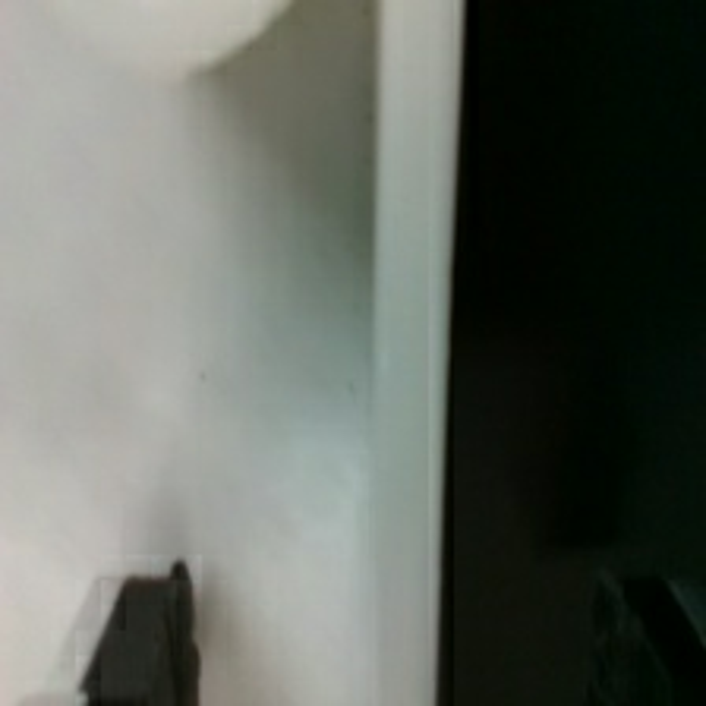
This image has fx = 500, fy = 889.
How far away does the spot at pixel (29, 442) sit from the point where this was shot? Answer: about 0.085m
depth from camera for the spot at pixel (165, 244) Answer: about 0.077m
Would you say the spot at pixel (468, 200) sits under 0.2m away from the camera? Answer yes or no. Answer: yes
